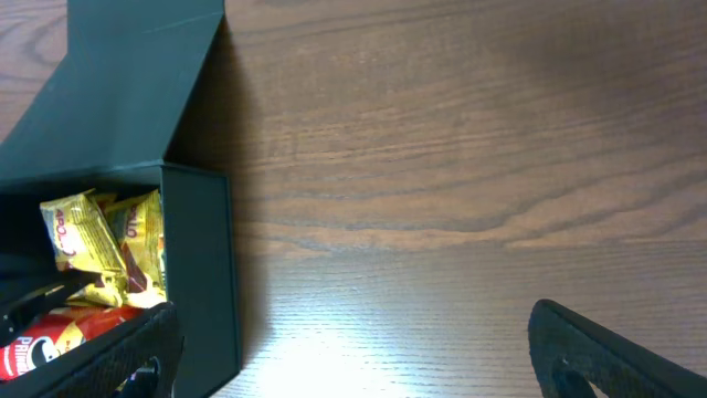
Before grasping the yellow Apollo packet at 86,252, should you move the gripper right? Write 1 for yes and 0 for no.
0
distance from camera to the yellow Apollo packet at 86,252? (in cm) No need to be exact.
29 centimetres
